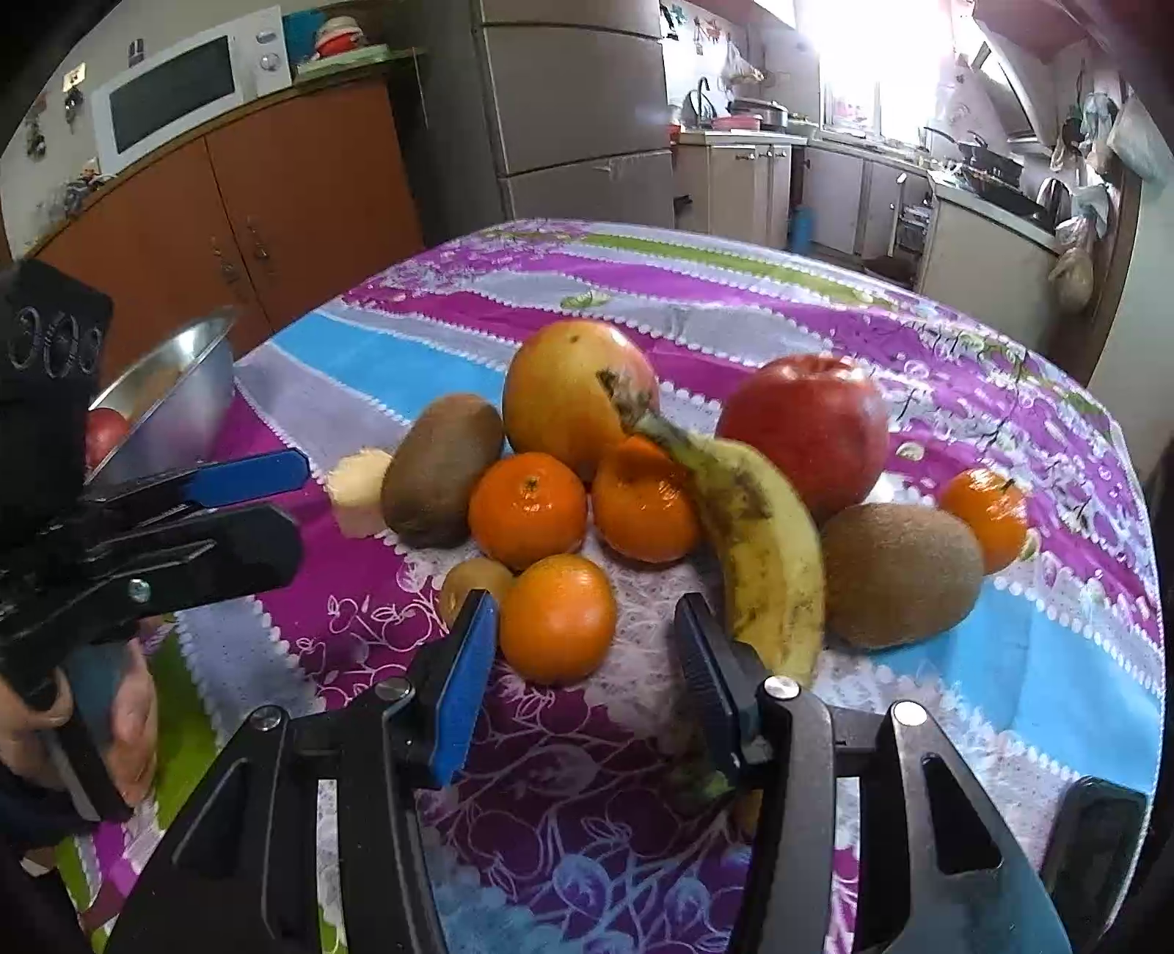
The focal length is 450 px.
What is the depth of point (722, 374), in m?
0.248
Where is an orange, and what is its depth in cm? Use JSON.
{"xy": [556, 624], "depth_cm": 12.2}
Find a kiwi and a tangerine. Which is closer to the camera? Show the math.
Kiwi: pixel (902, 568), depth: about 11.4 cm
Tangerine: pixel (527, 508), depth: about 14.6 cm
Compare the depths: 11.4 < 14.6
Closer: kiwi
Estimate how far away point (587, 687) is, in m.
0.138
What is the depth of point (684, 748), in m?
0.120
